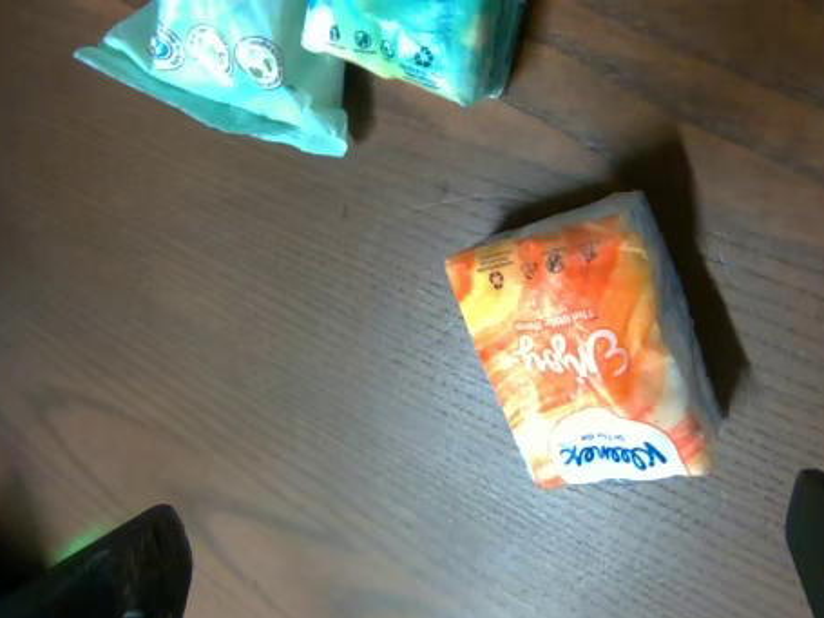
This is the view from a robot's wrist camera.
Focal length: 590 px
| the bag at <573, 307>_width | 5 cm |
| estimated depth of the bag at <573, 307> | 14 cm |
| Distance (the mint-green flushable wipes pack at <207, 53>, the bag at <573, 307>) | 12 cm |
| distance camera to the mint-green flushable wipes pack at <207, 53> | 16 cm |
